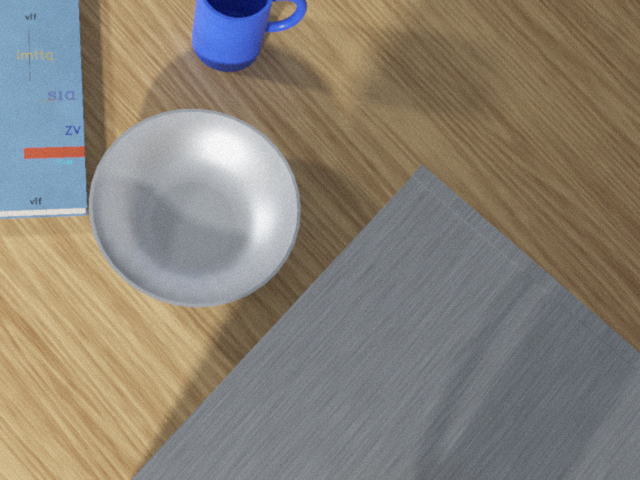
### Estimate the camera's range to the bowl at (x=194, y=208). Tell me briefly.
The camera is separated from the bowl at (x=194, y=208) by 104.2 centimetres.

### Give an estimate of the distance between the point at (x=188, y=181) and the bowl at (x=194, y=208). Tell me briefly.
Straight-line distance, the point at (x=188, y=181) to the bowl at (x=194, y=208): 2.7 centimetres.

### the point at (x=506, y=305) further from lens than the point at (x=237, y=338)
no

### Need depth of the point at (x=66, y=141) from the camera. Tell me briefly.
Along the camera's viewing axis, the point at (x=66, y=141) is 102.4 centimetres out.

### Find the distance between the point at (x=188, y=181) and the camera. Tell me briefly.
The point at (x=188, y=181) sits 104.9 centimetres from the camera.

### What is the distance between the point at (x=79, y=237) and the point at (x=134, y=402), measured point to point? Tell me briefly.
Straight-line distance, the point at (x=79, y=237) to the point at (x=134, y=402): 15.7 centimetres.

